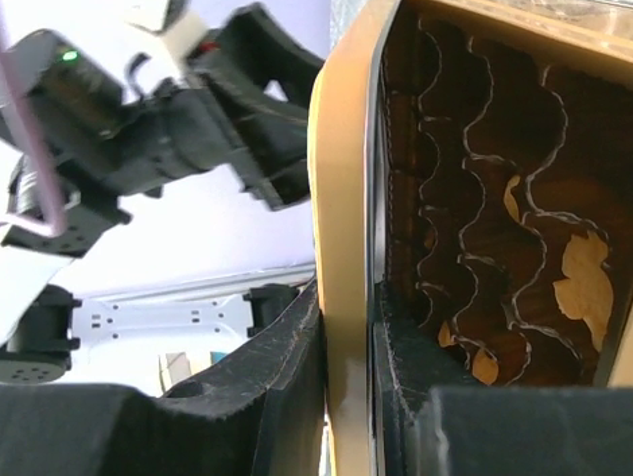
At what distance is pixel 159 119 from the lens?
335 millimetres

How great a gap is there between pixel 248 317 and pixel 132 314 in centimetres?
13.2

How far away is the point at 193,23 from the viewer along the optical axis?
1.010 feet

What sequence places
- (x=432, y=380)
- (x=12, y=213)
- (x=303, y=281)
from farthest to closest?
(x=303, y=281) → (x=12, y=213) → (x=432, y=380)

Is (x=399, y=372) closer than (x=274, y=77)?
Yes

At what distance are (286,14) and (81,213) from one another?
1.454 feet

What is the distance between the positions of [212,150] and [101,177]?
82mm

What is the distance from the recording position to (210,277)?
1.045m

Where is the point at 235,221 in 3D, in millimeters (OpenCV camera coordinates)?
(-144, -29, 968)

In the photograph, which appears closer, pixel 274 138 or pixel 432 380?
pixel 432 380

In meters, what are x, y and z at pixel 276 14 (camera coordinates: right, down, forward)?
(-0.052, -0.296, 0.699)

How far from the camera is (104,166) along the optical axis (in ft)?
1.151

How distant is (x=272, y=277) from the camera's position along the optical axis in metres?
1.075

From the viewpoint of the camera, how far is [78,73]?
0.319 meters

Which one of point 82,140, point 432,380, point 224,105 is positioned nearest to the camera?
point 432,380

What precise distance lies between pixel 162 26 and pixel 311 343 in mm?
238

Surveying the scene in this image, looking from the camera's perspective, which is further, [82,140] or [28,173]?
[28,173]

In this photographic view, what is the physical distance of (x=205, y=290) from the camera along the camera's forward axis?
1.035 metres

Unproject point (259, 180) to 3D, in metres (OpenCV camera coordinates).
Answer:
(-0.034, -0.035, 0.328)

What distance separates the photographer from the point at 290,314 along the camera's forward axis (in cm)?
11.4

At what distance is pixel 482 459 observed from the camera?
0.099ft

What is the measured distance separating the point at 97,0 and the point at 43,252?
0.376 m

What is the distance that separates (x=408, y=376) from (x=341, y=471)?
58mm
